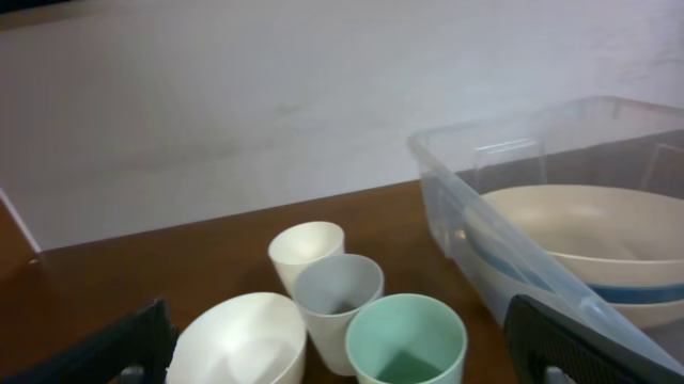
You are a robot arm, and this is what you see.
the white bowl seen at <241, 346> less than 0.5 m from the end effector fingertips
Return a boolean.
True

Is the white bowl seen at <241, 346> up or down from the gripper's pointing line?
down

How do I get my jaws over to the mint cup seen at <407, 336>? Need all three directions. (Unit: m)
right by 0.051, down by 0.148 and forward by 0.122

